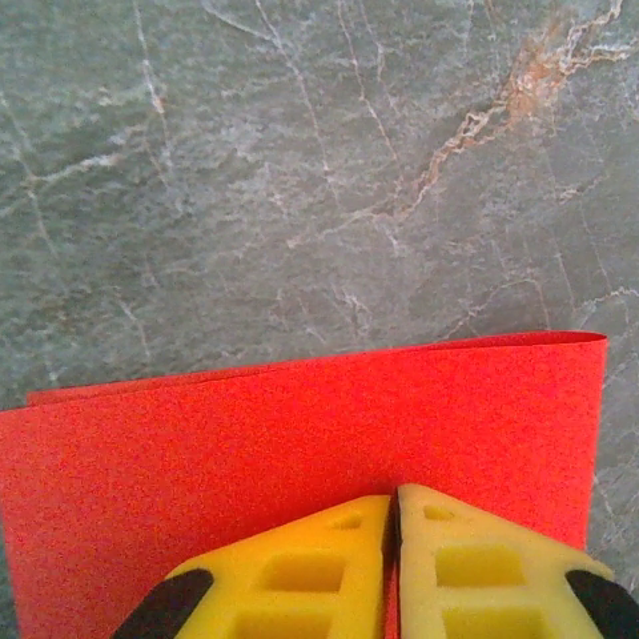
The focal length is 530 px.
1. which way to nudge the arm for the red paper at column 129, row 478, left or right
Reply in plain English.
The lateral correction needed for the red paper at column 129, row 478 is to the left.
